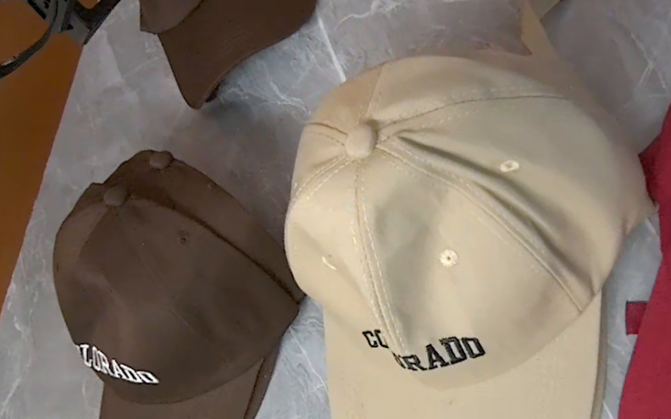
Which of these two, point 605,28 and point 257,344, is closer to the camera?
point 605,28

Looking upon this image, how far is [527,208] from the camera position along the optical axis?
269 millimetres

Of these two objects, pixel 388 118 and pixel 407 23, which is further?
pixel 407 23

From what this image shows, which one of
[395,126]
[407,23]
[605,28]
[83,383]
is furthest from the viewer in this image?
[83,383]

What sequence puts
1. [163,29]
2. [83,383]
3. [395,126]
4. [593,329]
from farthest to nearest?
[83,383] → [163,29] → [593,329] → [395,126]

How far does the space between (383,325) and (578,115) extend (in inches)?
5.27

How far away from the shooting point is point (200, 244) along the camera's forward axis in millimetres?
380

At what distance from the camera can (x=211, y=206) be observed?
396mm

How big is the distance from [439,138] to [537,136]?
4.7cm

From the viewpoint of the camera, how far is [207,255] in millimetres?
379

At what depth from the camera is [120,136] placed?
1.968 feet

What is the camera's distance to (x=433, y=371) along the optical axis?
0.301m

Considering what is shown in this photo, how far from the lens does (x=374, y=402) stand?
1.173ft

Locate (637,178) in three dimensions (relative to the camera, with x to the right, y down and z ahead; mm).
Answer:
(159, -15, 289)

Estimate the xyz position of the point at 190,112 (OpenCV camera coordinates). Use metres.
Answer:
(-0.129, -0.079, 0.556)

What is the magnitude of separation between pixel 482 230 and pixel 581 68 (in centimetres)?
16.6

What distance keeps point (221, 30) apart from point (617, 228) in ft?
1.099

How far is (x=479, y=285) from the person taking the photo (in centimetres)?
27.9

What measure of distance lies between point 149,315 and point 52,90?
409 millimetres

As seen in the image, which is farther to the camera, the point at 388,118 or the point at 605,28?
the point at 605,28

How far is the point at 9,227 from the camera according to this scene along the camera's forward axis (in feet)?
2.174

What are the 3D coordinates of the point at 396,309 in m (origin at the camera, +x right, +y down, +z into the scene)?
(0.032, 0.047, 0.281)

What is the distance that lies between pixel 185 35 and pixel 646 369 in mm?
416
